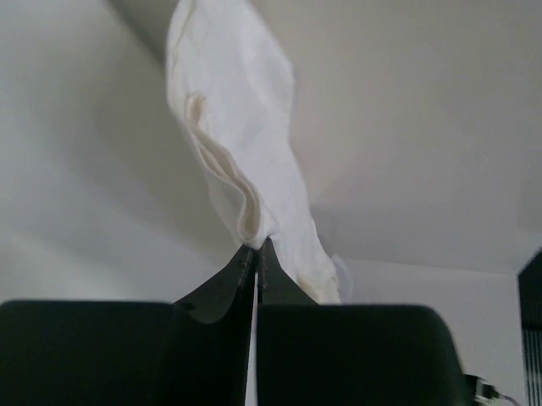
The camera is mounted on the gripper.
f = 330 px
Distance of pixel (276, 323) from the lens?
approx. 3.3 centimetres
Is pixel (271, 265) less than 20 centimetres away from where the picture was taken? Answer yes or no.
yes
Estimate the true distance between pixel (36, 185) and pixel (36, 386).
approx. 34.1 centimetres
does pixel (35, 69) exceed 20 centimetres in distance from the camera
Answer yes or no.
yes
